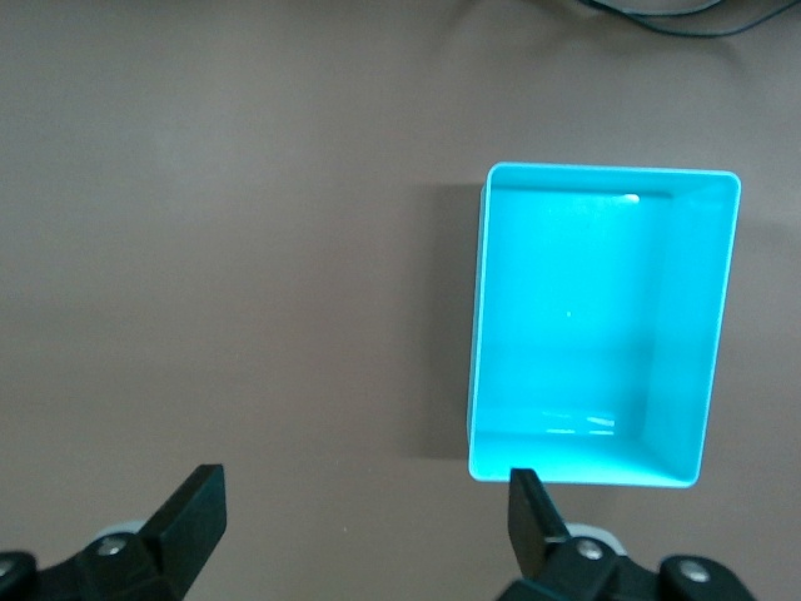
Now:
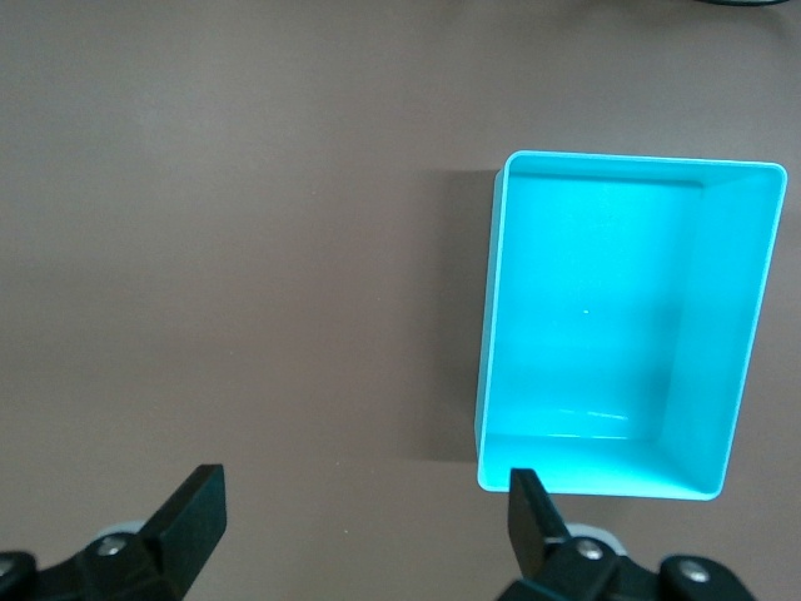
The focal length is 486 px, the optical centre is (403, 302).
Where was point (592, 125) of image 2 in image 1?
[568, 143]
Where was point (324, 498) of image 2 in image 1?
[324, 498]
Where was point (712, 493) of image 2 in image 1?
[690, 481]
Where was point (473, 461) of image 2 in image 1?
[466, 457]
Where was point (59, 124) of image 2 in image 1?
[80, 145]
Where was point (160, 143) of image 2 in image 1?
[173, 161]
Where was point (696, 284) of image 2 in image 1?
[669, 287]
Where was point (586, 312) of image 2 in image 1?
[568, 314]
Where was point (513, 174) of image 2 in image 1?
[495, 186]
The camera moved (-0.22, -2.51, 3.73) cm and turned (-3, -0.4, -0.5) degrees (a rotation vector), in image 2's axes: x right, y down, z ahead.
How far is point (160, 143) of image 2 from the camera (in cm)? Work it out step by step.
Same point in image 1: (173, 161)
Lens distortion: small
Corrected for the turn = (173, 161) rotated by (3, 0.4, 0.5) degrees = (175, 131)
Disparity in x = 175 − 160 = 15 px
Pixels from centre = 175 − 403 = -228 px
Depth = (focal length × move right − pixels from centre × move ahead) / disparity = (486 × (-0.22) − (-228) × 3.73) / 15 = (-106.92 − (-850.44)) / 15 = 743.52 / 15 = 49.6 cm
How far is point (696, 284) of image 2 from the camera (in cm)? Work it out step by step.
Same point in image 1: (669, 287)
Lens distortion: small
Corrected for the turn = (669, 287) rotated by (3, 0.4, 0.5) degrees = (674, 264)
Disparity in x = 674 − 696 = -22 px
Pixels from centre = 674 − 403 = 271 px
Depth = (focal length × move right − pixels from centre × move ahead) / disparity = (486 × (-0.22) − 271 × 3.73) / (-22) = (-106.92 − 1010.83) / (-22) = -1117.75 / (-22) = 50.8 cm
